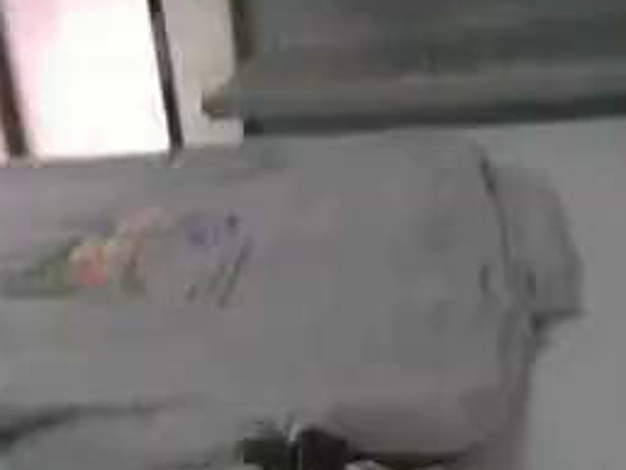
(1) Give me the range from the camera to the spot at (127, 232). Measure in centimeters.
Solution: 54.8cm
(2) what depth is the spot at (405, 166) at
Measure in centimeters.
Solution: 62.0cm
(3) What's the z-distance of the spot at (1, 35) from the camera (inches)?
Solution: 77.4in
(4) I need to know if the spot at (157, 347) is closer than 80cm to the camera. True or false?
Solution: true
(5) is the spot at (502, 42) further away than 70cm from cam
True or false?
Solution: true
